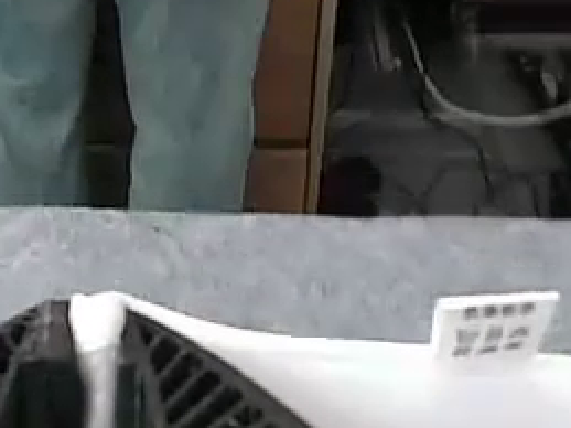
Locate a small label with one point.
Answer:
(494, 325)

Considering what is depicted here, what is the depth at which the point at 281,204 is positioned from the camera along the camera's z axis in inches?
50.86

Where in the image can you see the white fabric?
(89, 329)

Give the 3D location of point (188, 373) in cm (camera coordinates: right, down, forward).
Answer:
(-1.1, 1.8, 11.6)

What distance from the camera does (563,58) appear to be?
1826 mm

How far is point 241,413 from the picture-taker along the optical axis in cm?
10.6

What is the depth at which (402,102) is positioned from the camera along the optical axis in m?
1.715

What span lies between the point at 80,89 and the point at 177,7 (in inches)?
6.11

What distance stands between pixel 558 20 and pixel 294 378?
1.834 meters

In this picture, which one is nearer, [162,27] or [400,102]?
[162,27]

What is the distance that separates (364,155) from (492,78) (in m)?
0.320

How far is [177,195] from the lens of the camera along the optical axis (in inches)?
40.32

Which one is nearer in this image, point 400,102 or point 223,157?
point 223,157

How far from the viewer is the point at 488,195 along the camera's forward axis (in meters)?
1.570

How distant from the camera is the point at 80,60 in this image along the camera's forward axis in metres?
0.959

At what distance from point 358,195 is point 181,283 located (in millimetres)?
1179

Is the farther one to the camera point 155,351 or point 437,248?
point 437,248

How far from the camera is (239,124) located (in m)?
1.007

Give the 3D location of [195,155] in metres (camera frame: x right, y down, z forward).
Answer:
(-0.089, -0.058, 0.996)
